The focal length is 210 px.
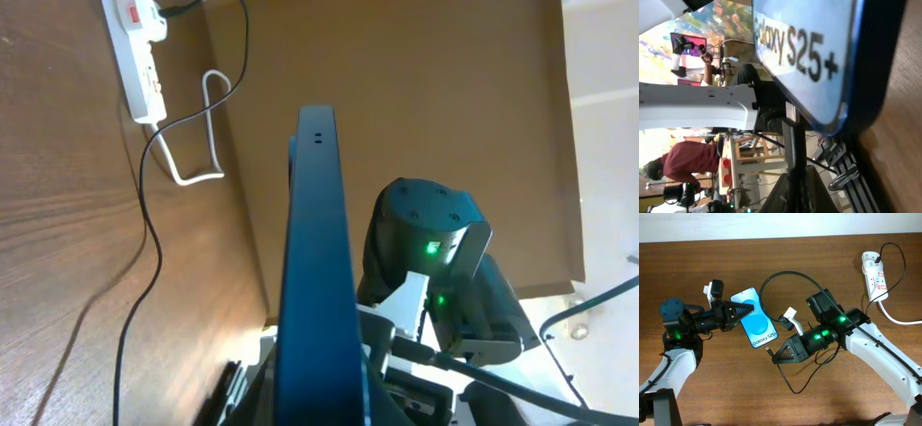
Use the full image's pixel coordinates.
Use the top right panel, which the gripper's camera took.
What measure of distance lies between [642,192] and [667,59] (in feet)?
9.16

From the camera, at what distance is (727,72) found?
6.426 ft

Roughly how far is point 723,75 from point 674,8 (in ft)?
5.94

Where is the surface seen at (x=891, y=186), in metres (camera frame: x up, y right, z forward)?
(-0.113, 0.157, 0.282)

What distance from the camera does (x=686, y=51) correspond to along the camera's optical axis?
2.17m

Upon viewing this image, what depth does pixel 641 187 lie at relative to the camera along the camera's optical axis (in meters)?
3.73

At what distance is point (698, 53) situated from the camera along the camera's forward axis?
2.18 meters

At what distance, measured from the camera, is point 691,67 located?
2.23 meters

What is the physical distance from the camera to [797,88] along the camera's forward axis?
0.167 ft

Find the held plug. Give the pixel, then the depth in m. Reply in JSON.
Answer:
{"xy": [798, 153], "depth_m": 0.088}

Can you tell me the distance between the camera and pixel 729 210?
1.20 meters

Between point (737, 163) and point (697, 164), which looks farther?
point (697, 164)

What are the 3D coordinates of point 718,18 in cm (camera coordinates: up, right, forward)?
(84.5, -59.3, 206.7)

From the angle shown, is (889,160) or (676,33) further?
(676,33)

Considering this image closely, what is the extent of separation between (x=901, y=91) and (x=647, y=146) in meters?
3.70

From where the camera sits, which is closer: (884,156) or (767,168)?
(884,156)

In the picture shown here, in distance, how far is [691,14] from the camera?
202.0 centimetres
